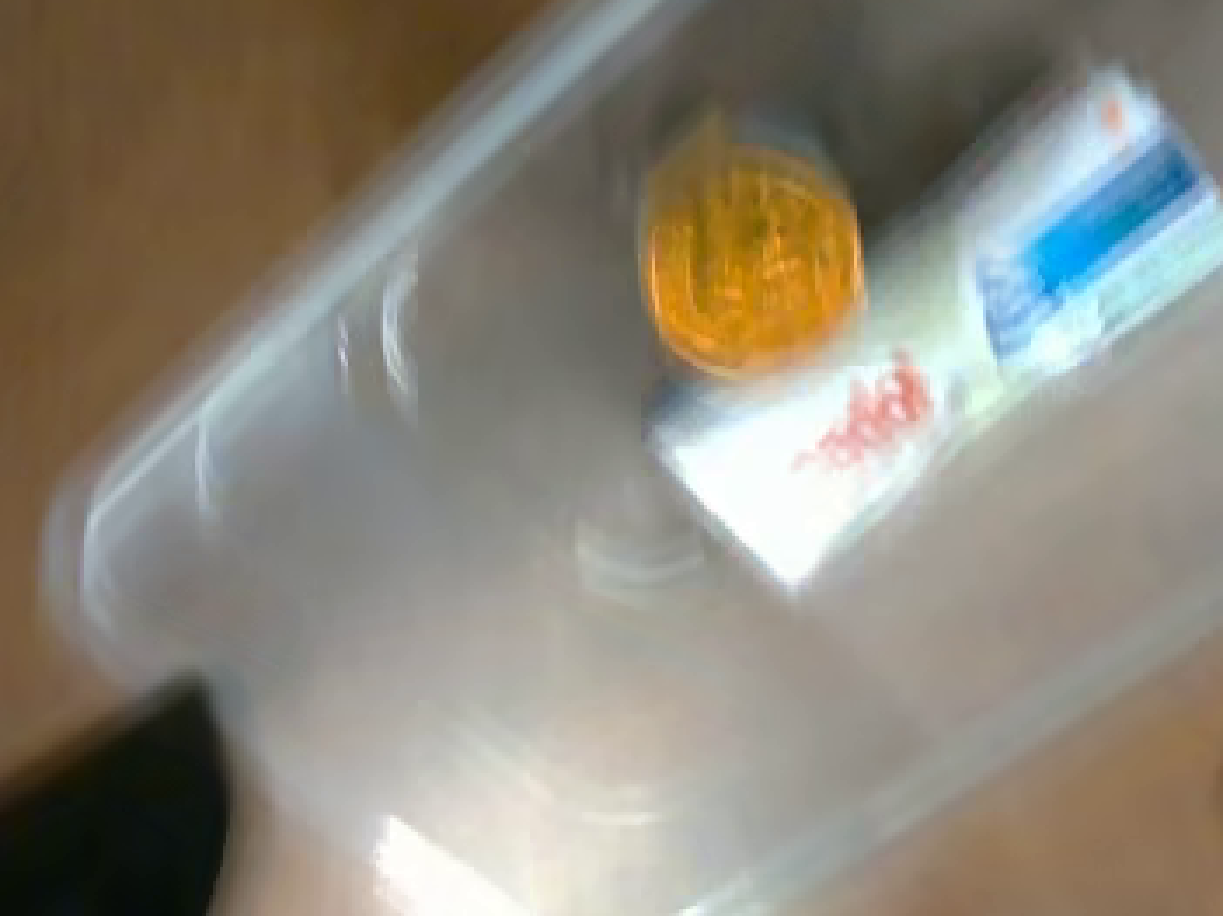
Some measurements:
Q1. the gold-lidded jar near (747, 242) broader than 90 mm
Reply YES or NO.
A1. NO

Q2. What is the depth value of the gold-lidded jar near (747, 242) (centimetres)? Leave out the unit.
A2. 20.2

